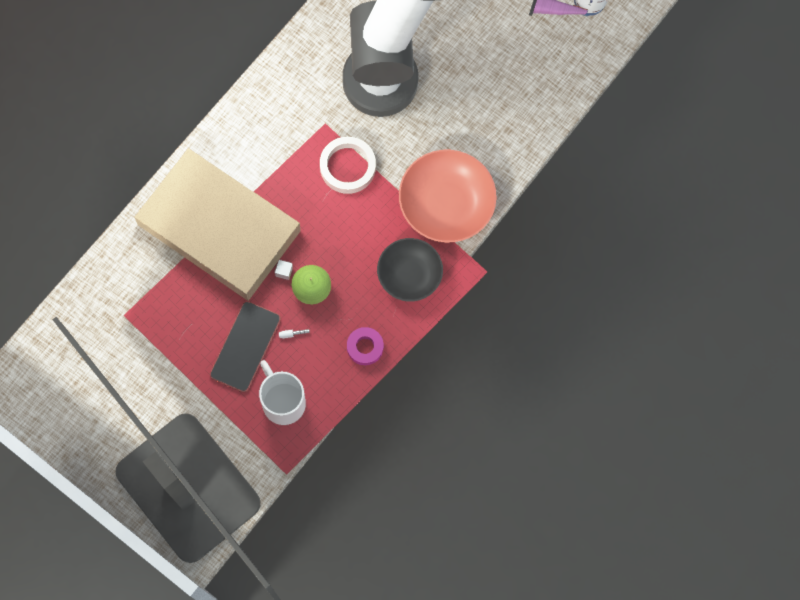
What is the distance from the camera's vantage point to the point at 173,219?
8.855 feet

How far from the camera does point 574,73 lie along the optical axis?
2.845 m

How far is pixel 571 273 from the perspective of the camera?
3.419 m

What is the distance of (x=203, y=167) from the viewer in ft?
8.942

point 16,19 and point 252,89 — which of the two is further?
point 16,19

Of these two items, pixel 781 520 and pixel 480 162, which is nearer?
pixel 480 162

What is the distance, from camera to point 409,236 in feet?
9.033

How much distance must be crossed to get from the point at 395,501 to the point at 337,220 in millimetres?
783

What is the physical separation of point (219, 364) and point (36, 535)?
0.820 metres

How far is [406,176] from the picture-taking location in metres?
2.745

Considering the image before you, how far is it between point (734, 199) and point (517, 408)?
70.2 cm

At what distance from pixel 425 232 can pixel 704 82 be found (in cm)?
112.1

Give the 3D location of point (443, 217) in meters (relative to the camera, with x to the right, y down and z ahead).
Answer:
(0.079, -0.149, 2.760)

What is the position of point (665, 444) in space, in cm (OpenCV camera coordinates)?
(57.9, 31.5, 332.5)

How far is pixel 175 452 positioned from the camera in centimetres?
263.1

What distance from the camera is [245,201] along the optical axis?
2711 mm

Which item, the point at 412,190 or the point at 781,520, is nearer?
the point at 412,190
